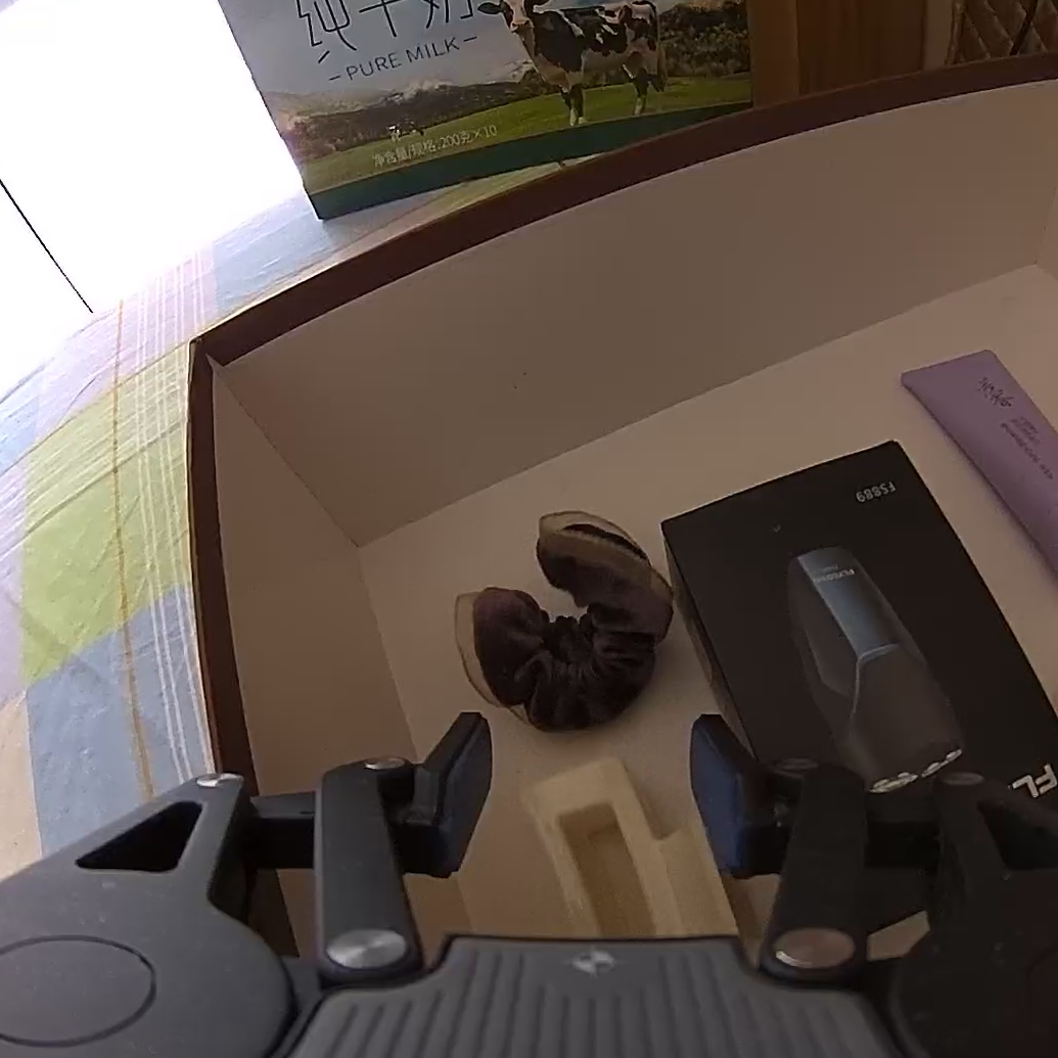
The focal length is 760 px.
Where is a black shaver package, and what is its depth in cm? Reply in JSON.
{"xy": [854, 639], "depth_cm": 18.5}
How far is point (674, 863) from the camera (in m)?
0.179
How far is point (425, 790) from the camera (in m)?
0.104
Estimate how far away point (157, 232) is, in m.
1.270
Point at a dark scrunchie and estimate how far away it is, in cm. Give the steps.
Pixel: (564, 672)
Opposite edges: (491, 702), (645, 554)
Span in the image = √((645 - 491)² + (702 - 554)²) = 214 px
Real span ≈ 6.0 cm
Depth = focal length × real span / span in the image = 760 × 6.0 / 214 = 21.3 cm
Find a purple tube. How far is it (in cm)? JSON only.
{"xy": [973, 395], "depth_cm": 25.7}
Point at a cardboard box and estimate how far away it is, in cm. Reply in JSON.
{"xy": [422, 44], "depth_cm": 33.0}
